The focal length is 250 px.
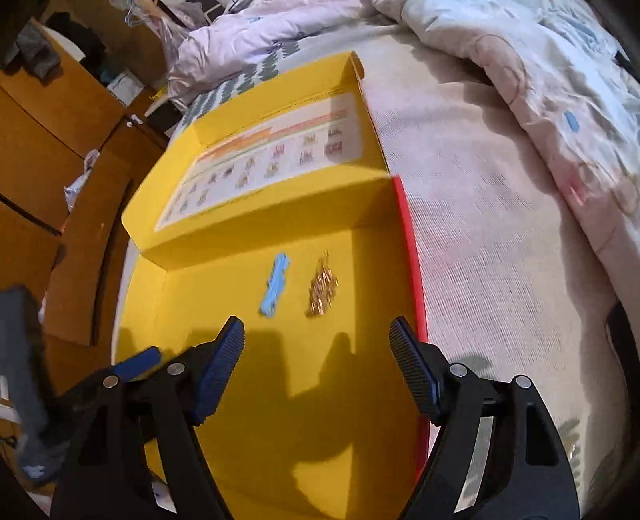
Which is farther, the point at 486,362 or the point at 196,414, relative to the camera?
the point at 486,362

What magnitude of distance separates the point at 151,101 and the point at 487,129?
1.81m

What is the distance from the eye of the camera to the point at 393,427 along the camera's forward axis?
130 millimetres

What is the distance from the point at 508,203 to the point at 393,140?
132mm

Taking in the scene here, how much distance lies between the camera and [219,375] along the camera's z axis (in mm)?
79

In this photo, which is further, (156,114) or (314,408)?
(156,114)

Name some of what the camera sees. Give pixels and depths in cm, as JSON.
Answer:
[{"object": "bed", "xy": [500, 240], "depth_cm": 15.5}, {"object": "clip", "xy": [276, 285], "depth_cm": 21.0}, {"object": "jewelry", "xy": [322, 290], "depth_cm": 19.2}]

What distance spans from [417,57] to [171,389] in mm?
488

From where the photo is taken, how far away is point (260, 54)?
1.579 ft

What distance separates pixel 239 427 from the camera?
168 millimetres

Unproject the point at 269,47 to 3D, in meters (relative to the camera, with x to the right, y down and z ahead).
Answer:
(-0.123, -0.552, 0.467)

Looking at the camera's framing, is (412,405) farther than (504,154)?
No

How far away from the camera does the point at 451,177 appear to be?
7.56 inches

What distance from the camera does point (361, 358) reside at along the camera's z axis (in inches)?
6.34

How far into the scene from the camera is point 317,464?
13.3 centimetres

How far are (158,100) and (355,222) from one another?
1537 millimetres

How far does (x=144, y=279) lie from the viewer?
0.906ft

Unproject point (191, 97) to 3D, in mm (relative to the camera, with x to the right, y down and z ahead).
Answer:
(-427, -546, 640)
